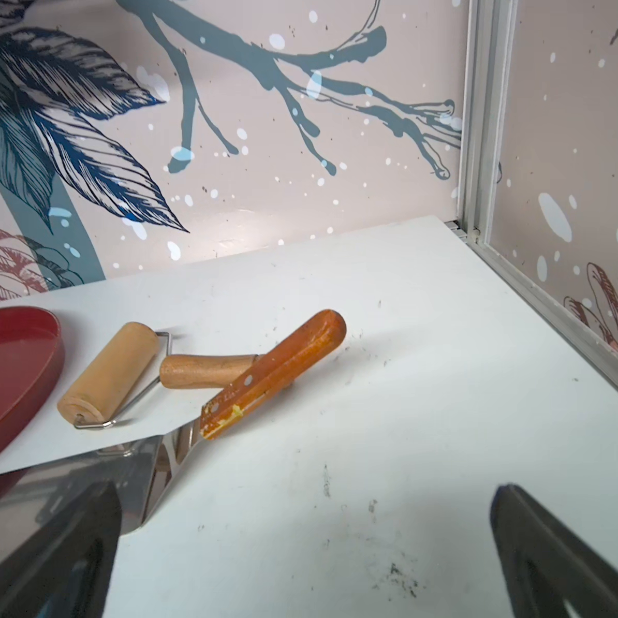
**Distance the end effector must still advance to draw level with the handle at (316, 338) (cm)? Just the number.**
11.5

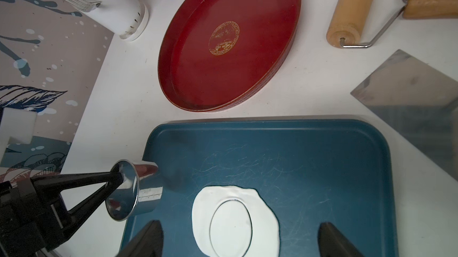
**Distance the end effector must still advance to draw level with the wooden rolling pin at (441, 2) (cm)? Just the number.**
15.6

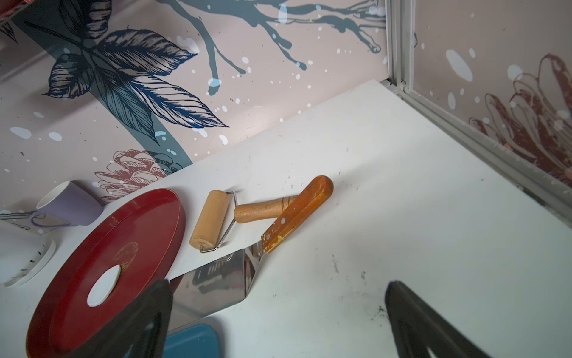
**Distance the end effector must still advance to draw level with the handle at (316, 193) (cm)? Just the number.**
11.8

